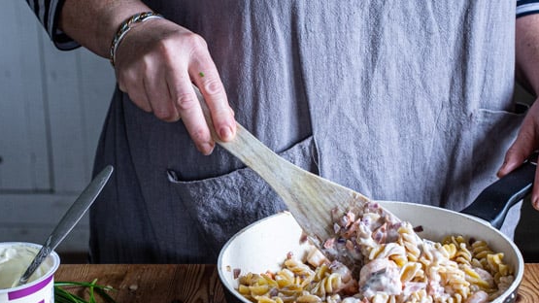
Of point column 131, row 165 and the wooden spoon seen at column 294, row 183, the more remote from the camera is point column 131, row 165.
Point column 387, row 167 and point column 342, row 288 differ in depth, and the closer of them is point column 342, row 288.
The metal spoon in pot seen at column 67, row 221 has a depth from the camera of 38.9 inches.
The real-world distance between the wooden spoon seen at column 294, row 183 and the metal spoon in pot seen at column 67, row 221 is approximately 8.1 inches.
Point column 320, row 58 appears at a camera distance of 43.5 inches.
